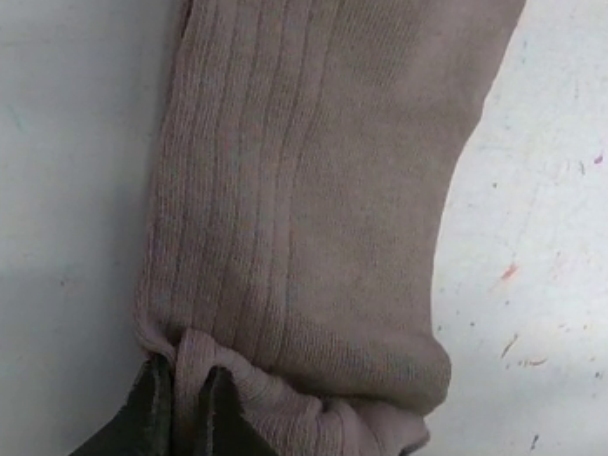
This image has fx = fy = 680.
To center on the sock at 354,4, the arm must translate right.
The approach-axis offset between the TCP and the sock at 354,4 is 5.4 centimeters.
